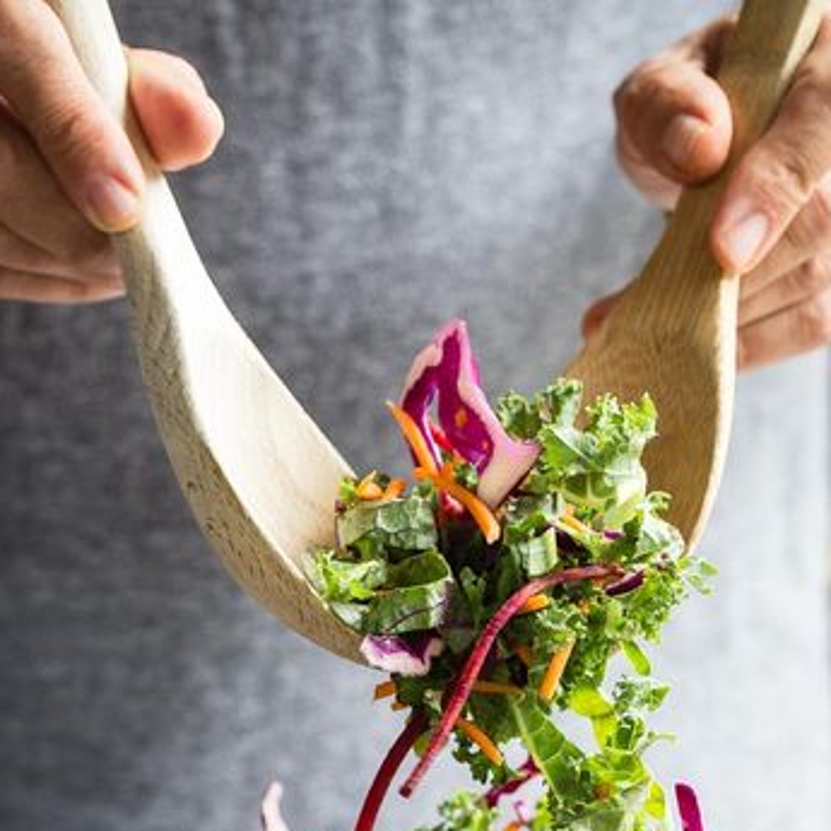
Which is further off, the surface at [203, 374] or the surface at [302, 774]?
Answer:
The surface at [302, 774] is more distant.
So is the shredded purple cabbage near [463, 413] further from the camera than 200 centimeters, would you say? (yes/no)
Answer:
No.
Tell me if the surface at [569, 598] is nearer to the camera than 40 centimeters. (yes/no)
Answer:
No.
